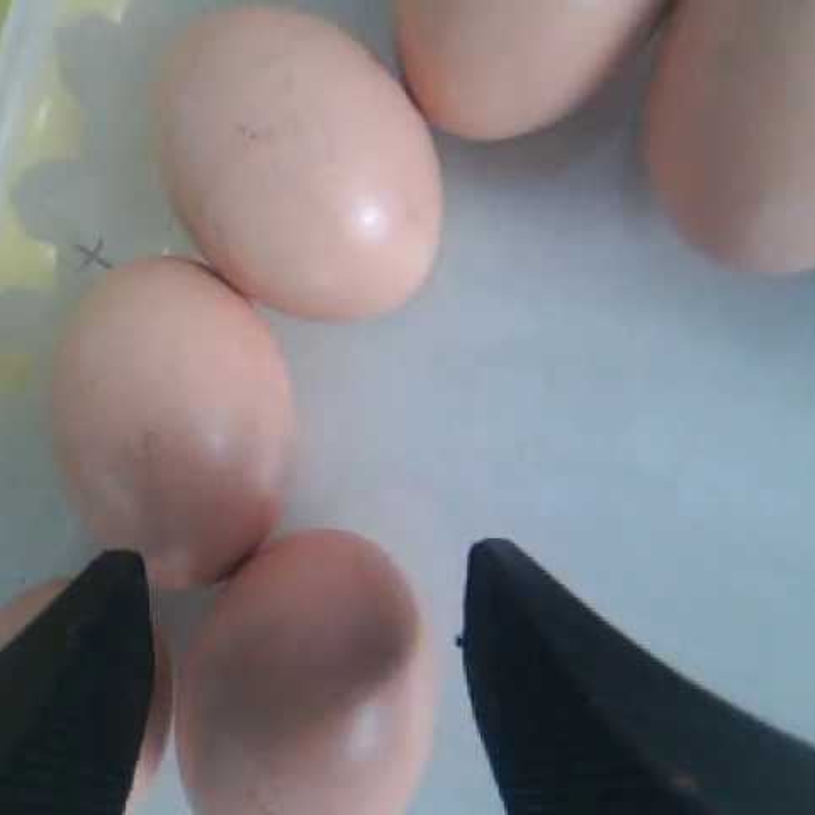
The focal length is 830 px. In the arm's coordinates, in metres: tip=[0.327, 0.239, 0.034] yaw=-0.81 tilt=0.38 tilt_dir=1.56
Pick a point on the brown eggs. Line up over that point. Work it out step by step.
Brown eggs: pixel (304, 680)
Where the gripper would land: (326, 577)
Gap right in the picture ≈ -0.001 m
Gap up in the picture ≈ -0.013 m
Picture right, in the arm's axes = (cos(yaw), sin(yaw)) = (cos(-0.81), sin(-0.81)) = (0.689, -0.724)
Picture up, in the arm's axes = (-sin(yaw), cos(yaw)) = (0.724, 0.689)
Move = gap right × picture right + gap up × picture up = -0.001 × (0.689, -0.724) + (-0.013) × (0.724, 0.689) = (-0.010, -0.008) m
New position = tip + move = (0.327, 0.239) + (-0.010, -0.008) = (0.317, 0.231) m
Length of the move = √((-0.010)² + (-0.008)²) = 0.013 m
Already lined up (within 0.02 m)? 0.013 < 0.02, so yes
